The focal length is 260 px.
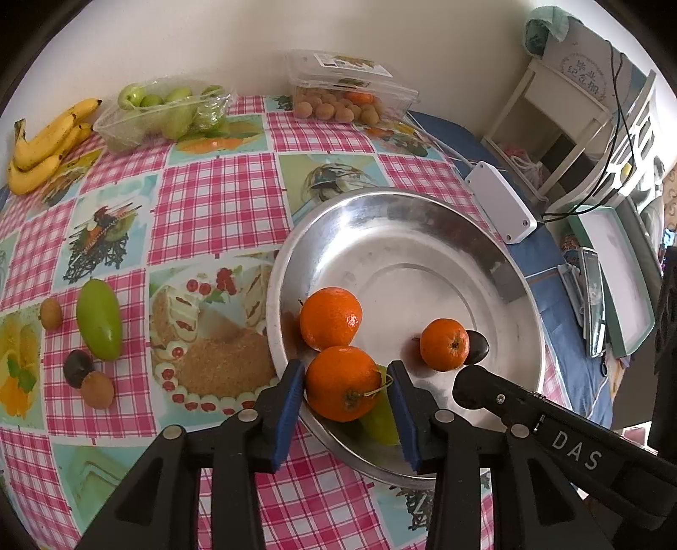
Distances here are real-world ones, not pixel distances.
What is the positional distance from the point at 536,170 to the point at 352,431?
0.626 metres

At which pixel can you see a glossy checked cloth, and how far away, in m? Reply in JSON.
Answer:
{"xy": [220, 203], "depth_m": 0.196}

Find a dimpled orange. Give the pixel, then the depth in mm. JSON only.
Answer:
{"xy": [342, 383], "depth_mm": 111}

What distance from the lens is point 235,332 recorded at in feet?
0.516

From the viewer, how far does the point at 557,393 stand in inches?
7.86

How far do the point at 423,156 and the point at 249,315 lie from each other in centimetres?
30.1

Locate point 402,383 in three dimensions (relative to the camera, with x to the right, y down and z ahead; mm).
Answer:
(24, 35, 100)

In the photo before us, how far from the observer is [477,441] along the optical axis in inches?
2.66

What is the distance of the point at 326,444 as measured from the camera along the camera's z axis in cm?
11.4

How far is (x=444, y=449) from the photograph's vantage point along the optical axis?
0.066 meters

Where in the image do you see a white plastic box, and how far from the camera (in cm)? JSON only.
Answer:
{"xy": [501, 207], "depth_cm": 27.0}

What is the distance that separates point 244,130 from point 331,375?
0.299 meters

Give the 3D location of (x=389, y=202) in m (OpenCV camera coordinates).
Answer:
(0.039, -0.081, 0.207)

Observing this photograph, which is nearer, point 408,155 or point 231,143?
point 231,143

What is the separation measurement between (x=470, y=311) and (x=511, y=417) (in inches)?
5.29

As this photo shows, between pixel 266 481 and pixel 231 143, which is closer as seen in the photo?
pixel 266 481

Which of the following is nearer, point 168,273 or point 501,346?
point 168,273

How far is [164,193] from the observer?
18.6cm

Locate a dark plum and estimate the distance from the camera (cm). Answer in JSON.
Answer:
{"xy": [478, 347], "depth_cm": 17.3}

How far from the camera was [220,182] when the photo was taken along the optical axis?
0.206m

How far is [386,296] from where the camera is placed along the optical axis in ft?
0.648

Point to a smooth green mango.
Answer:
(99, 318)
